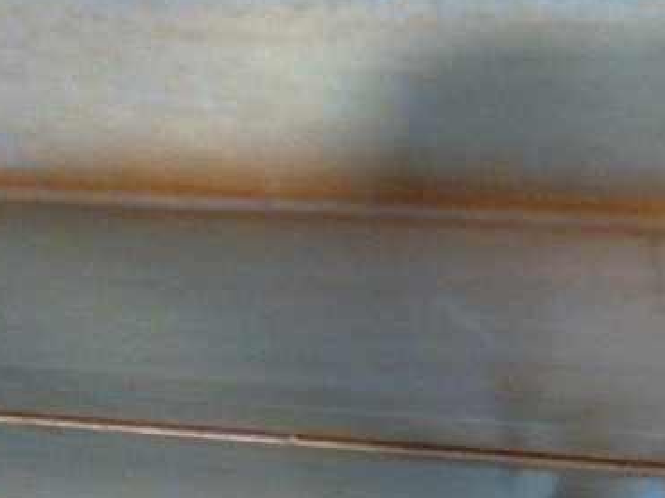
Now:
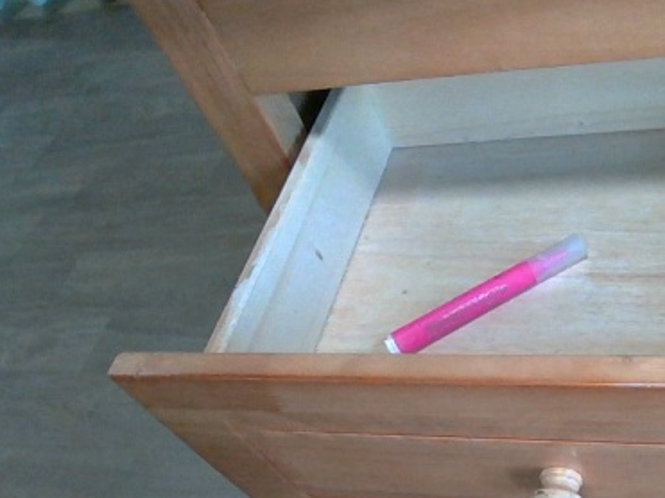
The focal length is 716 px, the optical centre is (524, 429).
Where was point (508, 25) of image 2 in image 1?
out of view
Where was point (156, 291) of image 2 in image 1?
out of view
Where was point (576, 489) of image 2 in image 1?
out of view
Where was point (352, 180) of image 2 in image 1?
out of view
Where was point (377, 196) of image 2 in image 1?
out of view
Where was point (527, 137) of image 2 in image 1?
out of view
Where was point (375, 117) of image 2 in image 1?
out of view
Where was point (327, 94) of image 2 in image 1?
out of view
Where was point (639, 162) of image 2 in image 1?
out of view
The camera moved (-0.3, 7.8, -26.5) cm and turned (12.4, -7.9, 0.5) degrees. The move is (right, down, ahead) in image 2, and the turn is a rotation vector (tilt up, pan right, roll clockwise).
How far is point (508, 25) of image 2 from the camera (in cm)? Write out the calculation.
Same point in image 1: out of view, so can't triangulate
Estimated depth ≈ 33.5 cm
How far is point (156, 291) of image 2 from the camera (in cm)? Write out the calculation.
Same point in image 1: out of view, so can't triangulate
Estimated depth ≈ 97.6 cm
